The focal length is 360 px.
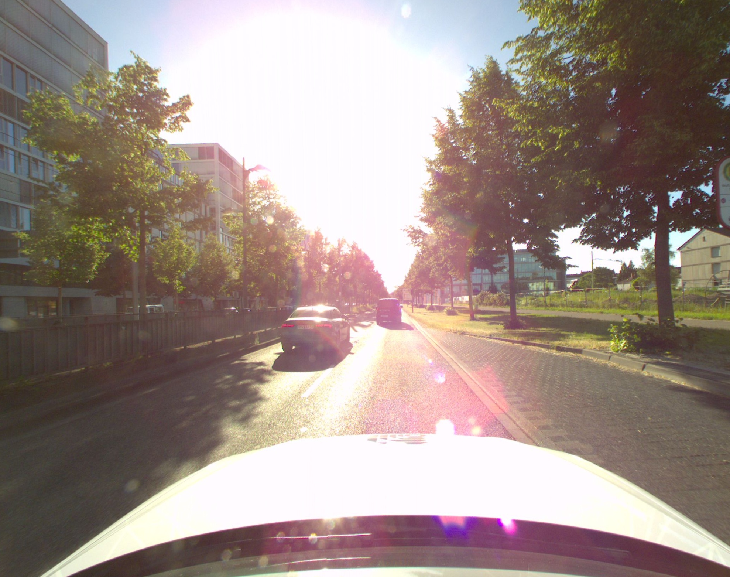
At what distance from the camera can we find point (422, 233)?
28.2 meters

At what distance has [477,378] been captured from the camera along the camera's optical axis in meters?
6.80

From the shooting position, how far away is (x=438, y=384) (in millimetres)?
6541

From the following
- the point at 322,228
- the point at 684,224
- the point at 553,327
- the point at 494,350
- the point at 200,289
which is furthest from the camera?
the point at 200,289

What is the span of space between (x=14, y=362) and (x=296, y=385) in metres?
3.92

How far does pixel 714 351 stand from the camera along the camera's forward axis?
697 cm

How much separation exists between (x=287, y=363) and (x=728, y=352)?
984 centimetres

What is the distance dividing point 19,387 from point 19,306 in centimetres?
5129

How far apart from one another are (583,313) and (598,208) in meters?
22.8

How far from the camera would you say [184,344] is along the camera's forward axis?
30.5 ft

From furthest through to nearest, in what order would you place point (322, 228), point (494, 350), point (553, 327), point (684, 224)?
point (322, 228)
point (553, 327)
point (494, 350)
point (684, 224)

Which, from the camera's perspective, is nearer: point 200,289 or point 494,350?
point 494,350

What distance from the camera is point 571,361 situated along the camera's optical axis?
7.51 metres

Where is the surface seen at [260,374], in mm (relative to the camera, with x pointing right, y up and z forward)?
(-2300, -1900, 8155)

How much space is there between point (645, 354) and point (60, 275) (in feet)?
82.3

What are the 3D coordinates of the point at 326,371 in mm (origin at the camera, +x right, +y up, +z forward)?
(-833, -1840, 8079)

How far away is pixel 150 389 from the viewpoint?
6827mm

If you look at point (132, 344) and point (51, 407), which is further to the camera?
point (132, 344)

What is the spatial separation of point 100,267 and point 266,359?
54.0ft

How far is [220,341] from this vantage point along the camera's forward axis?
11.3 m

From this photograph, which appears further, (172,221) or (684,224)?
(172,221)

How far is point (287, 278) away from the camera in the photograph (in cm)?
5668

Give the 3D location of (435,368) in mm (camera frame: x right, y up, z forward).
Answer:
(1658, -1823, 8117)
